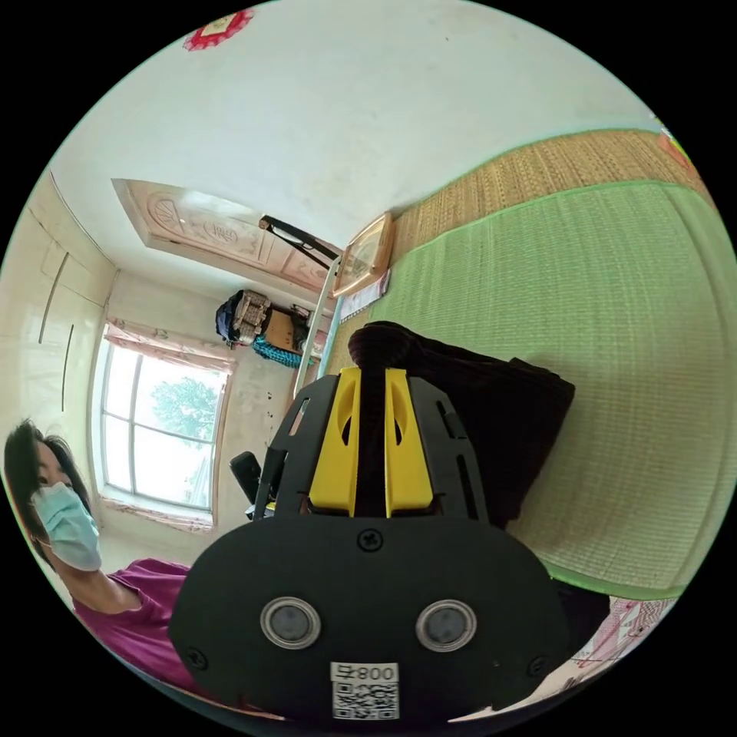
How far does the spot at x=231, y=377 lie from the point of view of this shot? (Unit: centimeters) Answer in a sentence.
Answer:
The distance from the camera to the spot at x=231, y=377 is 335.0 centimeters.
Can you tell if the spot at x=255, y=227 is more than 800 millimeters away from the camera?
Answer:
yes
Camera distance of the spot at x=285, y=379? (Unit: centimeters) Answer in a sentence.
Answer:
From the viewpoint of this photo, the spot at x=285, y=379 is 389.5 centimeters away.
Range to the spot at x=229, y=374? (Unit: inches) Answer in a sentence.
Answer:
Along the camera's viewing axis, the spot at x=229, y=374 is 130.6 inches out.
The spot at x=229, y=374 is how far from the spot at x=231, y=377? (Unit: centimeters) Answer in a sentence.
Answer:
From the spot at x=231, y=377 to the spot at x=229, y=374 it is 6.4 centimeters.
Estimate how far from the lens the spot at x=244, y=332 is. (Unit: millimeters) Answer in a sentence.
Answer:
Looking through the camera, the spot at x=244, y=332 is about 2552 millimeters away.
